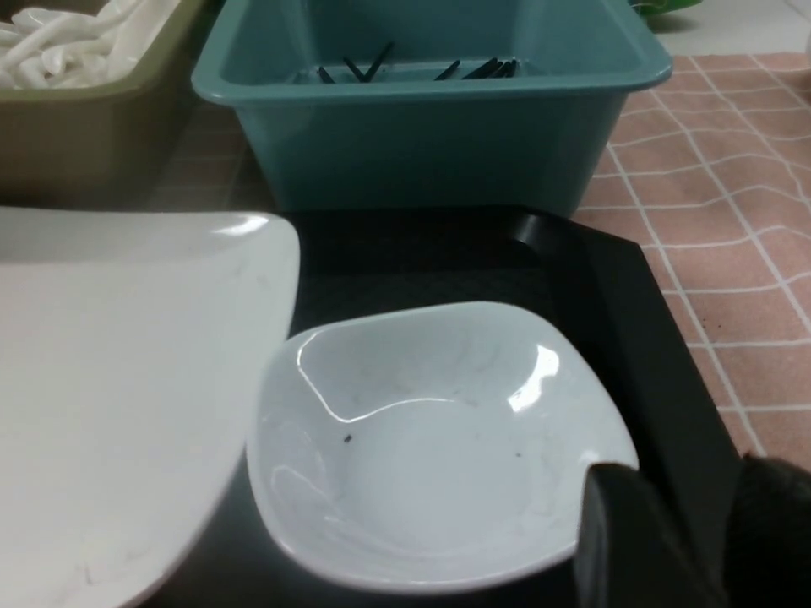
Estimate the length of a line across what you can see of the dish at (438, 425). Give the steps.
Physical size ≈ 13.0 cm
Opposite edges: (252, 482), (621, 419)
Apparent size = √((621 - 252)² + (482 - 419)²) = 374 px
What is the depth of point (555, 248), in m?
0.390
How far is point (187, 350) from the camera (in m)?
0.352
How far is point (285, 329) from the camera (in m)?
0.333
